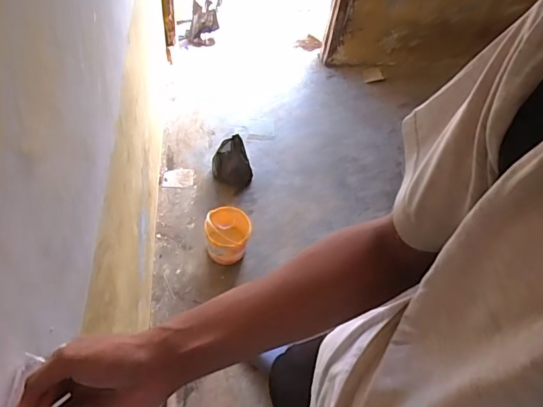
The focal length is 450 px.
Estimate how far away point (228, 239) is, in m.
1.537
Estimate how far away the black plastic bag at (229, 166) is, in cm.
179.6
